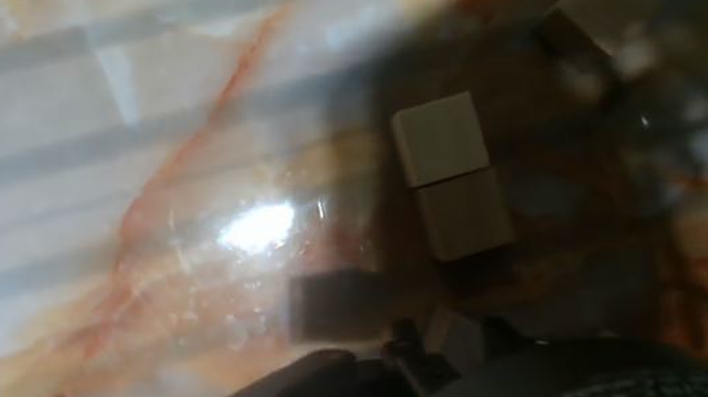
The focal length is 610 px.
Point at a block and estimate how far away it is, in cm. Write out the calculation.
Position in the image: (437, 128)
Endpoints: (428, 103), (450, 177)
Size in the image = √((450 − 428)² + (177 − 103)²) = 77 px
Physical size ≈ 3.0 cm
Depth = focal length × physical size / size in the image = 610 × 3.0 / 77 = 23.8 cm
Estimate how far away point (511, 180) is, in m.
0.264
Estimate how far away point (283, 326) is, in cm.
26.0
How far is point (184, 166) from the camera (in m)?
0.260
